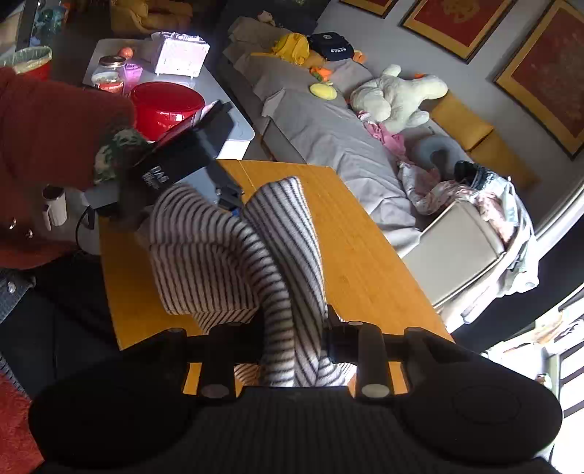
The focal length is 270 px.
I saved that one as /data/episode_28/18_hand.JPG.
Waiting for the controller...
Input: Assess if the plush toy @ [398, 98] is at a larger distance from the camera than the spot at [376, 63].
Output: no
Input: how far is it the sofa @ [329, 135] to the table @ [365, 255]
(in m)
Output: approximately 0.83 m
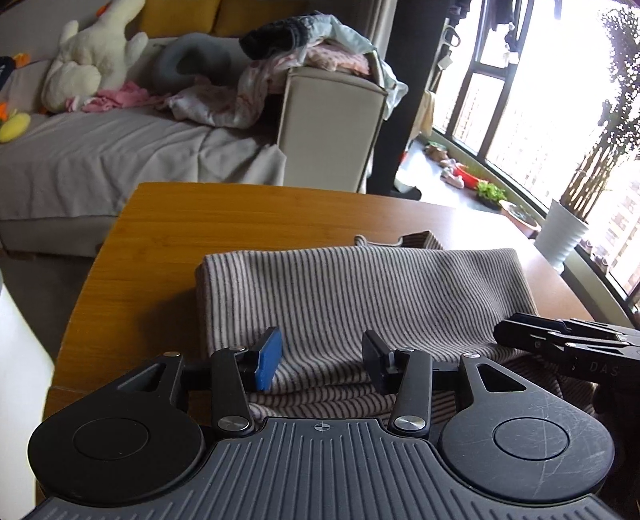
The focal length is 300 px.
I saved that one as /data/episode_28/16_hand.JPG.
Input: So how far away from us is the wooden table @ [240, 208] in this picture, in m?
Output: approximately 0.30 m
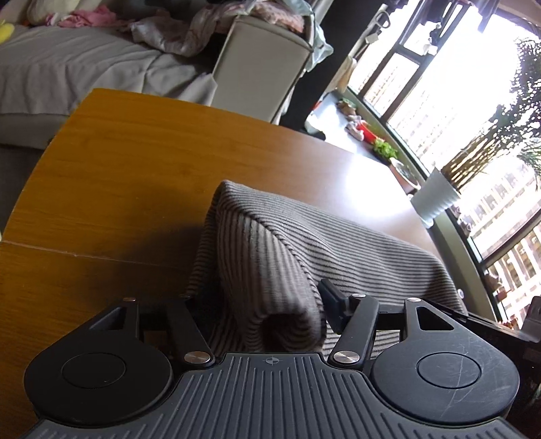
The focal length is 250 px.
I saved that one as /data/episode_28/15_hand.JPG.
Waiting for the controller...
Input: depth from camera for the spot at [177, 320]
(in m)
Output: approximately 0.08 m
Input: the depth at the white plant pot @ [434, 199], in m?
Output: approximately 1.56 m
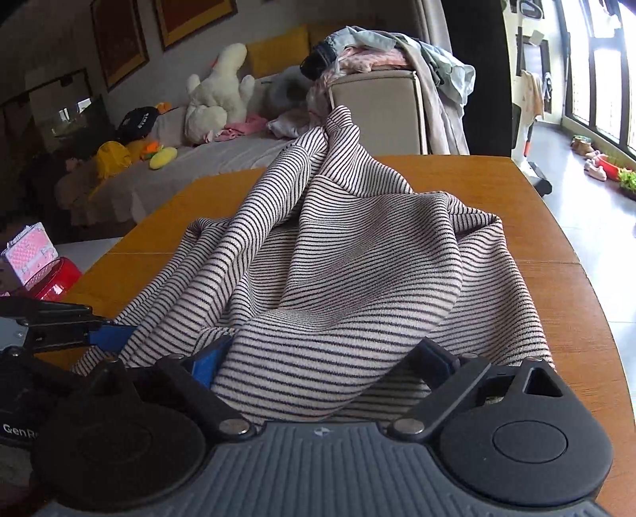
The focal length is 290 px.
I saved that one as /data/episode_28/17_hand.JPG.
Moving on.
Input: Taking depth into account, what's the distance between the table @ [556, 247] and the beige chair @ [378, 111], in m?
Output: approximately 0.64 m
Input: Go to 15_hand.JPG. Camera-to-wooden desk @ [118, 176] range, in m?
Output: approximately 0.20 m
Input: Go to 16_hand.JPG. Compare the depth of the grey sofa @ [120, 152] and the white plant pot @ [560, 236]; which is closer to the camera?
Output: the grey sofa
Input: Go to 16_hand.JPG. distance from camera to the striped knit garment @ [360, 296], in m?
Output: approximately 0.17 m
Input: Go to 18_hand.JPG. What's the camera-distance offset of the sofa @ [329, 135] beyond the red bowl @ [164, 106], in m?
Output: approximately 0.56 m
